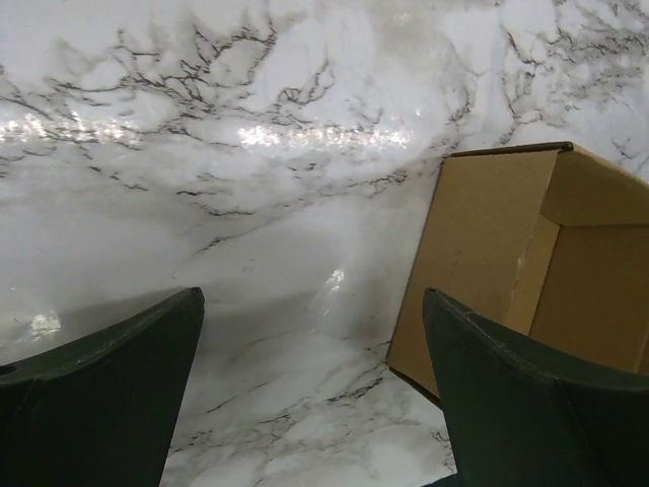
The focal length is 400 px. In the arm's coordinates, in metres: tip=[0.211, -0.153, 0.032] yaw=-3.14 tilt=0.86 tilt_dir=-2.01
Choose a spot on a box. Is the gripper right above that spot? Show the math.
Box: at (519, 256)
Where the gripper would land: (288, 286)
Gap right in the image ≈ 0.068 m
Gap up in the image ≈ 0.016 m
Image right, in the arm's axes = (cos(yaw), sin(yaw)) = (cos(-3.14), sin(-3.14)) = (-1.000, -0.002)
Image up, in the arm's axes = (-sin(yaw), cos(yaw)) = (0.002, -1.000)
Move = gap right * image right + gap up * image up = 0.068 * (-1.000, -0.002) + 0.016 * (0.002, -1.000) = (-0.068, -0.016) m
New position = tip + move = (0.211, -0.153) + (-0.068, -0.016) = (0.143, -0.169) m
Distance to move = sqrt((-0.068)^2 + (-0.016)^2) = 0.070 m
Lined up (within 0.02 m)? 0.070 >= 0.02, so no
